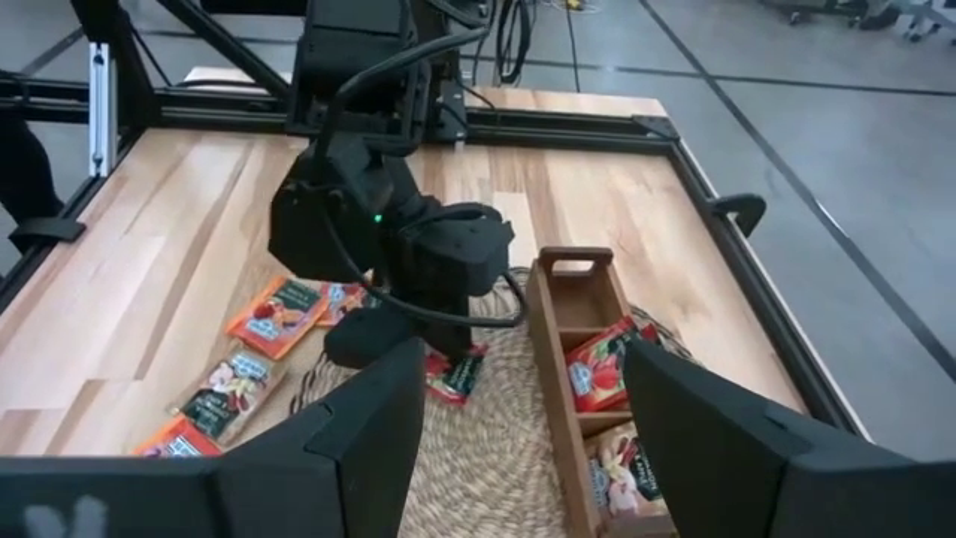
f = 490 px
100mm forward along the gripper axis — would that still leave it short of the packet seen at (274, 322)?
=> yes
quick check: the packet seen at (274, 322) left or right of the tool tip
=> left
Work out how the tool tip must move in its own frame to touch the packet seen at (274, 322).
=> 199mm to the left / 142mm down / 300mm forward
